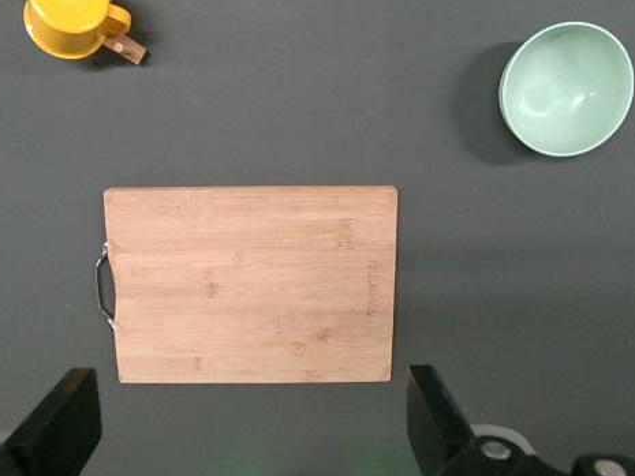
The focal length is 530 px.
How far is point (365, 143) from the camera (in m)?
0.596
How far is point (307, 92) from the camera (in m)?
0.586
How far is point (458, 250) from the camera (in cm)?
62.0
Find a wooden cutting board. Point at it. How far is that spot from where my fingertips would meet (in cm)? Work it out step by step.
Where the fingertips would meet: at (255, 400), depth ≈ 16.4 cm
Wooden cutting board: at (254, 283), depth ≈ 61.4 cm
Ahead = object depth - fingertip depth = 61.4 - 16.4 = 45.0 cm
Right of the fingertips ≈ -2.9 cm
Down from the fingertips ≈ 3.3 cm
Straight-line distance = sqrt(ahead^2 + right^2 + down^2) = sqrt(45.0^2 + (-2.9)^2 + 3.3^2) = 45.2 cm
